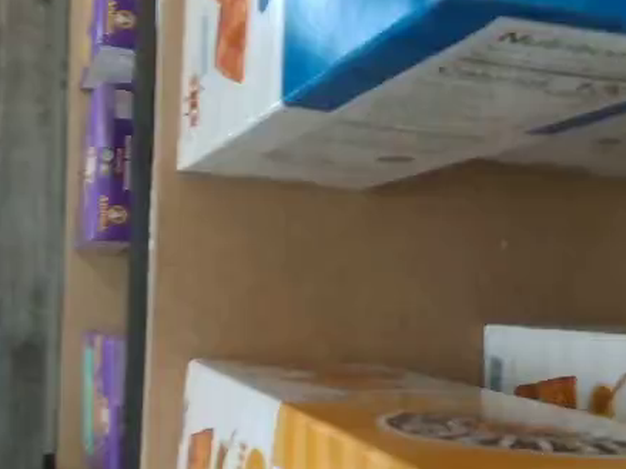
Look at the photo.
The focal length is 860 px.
Measure how far the point at (207, 322) and the blue carton located at (468, 23) are from each other. Use inches.
Answer: 8.2 inches
Under 20 inches from the camera, the point at (190, 361)?
Answer: Yes
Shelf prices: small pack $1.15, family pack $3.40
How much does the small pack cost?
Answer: $1.15
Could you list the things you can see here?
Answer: Blue-and-white box, yellow-and-white box, white box, purple boxes, brown surface
Depth check: which is nearer the camera, the blue carton located at (468, 23) or the point at (56, 466)?
Answer: The blue carton located at (468, 23)
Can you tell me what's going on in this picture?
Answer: It's a slightly blurry close-up of colorful printed boxes, some blue and white, some yellow and white, and some purple, against a brown surface.
distance from camera to the point at (139, 210) (inches)?
Answer: 13.8 inches
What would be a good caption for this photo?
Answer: Colorful packaged boxes against a brown backing.
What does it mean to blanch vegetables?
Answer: Boil briefly, then cool in ice water
